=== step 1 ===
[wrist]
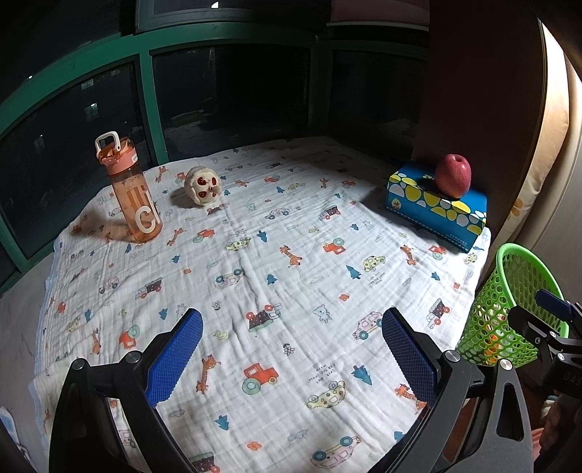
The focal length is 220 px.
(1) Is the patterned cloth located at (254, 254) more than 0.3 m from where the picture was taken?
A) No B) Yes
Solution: B
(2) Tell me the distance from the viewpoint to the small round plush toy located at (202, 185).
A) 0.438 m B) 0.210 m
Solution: A
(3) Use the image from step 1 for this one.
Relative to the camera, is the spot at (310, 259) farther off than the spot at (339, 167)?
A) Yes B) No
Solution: B
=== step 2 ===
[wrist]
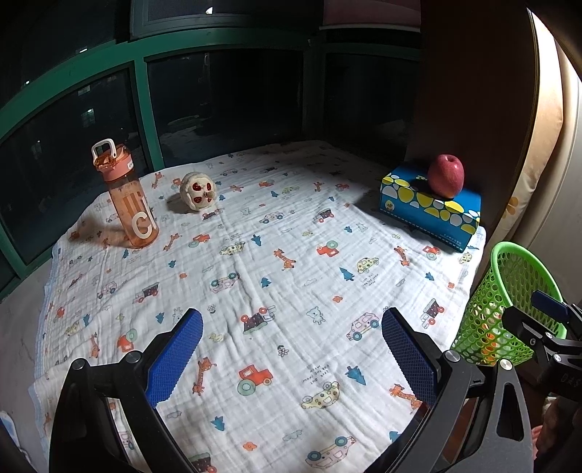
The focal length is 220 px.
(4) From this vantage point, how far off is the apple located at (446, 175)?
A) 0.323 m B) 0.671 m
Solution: A
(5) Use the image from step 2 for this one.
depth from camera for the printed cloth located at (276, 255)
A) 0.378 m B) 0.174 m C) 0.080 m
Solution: A
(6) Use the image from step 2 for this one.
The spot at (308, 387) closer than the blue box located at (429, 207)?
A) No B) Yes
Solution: B
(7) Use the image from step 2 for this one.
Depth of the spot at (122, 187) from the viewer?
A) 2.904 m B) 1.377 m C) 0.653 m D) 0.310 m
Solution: D
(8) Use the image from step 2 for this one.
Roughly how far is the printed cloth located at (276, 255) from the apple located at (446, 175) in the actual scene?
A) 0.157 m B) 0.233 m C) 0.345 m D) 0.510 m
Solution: C
